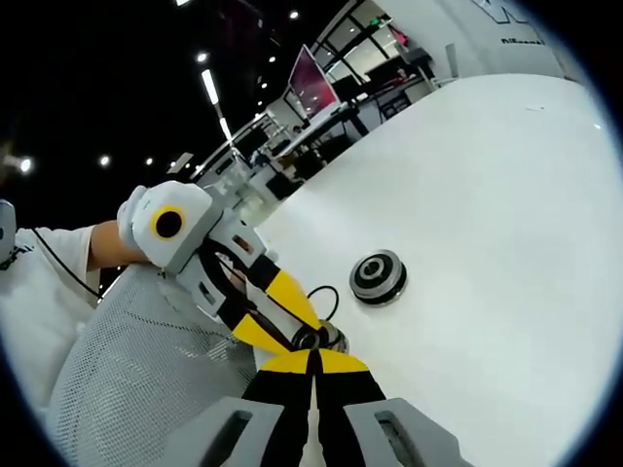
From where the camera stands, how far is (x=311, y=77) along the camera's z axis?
506 millimetres

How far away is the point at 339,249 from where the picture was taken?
0.232m

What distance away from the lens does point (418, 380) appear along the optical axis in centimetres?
9.1

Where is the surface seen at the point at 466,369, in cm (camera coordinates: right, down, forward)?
(8.5, 6.8, 7.6)

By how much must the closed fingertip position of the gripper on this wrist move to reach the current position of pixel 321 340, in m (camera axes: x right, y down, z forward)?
(0.001, 0.002, 0.006)

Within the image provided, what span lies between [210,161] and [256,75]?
7.310 ft

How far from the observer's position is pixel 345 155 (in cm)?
50.0

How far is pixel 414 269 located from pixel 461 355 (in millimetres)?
79

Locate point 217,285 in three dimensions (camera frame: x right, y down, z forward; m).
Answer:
(-0.080, 0.031, 0.156)

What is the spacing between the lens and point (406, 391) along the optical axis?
0.091m

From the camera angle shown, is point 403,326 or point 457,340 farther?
point 403,326

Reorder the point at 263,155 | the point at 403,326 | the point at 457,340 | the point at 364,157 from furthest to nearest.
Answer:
the point at 263,155
the point at 364,157
the point at 403,326
the point at 457,340

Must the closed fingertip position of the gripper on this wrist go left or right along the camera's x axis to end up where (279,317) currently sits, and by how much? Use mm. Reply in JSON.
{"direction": "left", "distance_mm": 41}

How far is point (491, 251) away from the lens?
109mm

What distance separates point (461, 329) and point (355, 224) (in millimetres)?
175

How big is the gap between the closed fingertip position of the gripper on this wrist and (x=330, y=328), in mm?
15

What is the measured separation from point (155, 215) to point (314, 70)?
0.630 m

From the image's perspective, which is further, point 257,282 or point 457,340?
point 257,282

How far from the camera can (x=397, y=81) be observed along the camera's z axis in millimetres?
1567

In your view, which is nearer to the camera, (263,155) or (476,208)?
(476,208)

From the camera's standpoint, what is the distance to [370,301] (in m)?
0.148

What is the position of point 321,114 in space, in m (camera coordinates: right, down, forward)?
(0.027, -0.471, 0.619)

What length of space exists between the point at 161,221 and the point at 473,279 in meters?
0.228

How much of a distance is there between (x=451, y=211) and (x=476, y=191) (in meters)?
0.039

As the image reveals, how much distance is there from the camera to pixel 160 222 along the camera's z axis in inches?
4.87

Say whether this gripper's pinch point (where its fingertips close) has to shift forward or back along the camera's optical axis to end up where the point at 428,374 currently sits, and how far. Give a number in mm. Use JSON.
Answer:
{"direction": "back", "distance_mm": 36}

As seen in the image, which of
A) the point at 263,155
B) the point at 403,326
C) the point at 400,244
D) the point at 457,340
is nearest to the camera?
the point at 457,340
